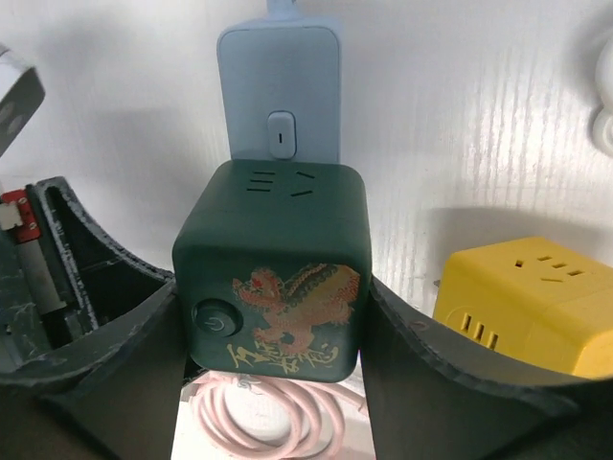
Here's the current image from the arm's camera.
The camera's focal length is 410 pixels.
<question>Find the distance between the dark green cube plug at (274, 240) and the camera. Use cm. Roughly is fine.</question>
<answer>11 centimeters</answer>
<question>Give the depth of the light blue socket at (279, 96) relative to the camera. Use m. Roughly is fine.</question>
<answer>0.14 meters</answer>
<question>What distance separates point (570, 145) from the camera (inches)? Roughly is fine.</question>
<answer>7 inches</answer>
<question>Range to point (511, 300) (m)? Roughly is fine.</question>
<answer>0.15 meters</answer>
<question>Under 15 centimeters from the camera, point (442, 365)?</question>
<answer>yep</answer>
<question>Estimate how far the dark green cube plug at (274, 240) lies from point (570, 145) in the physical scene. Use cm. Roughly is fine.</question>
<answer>15 centimeters</answer>
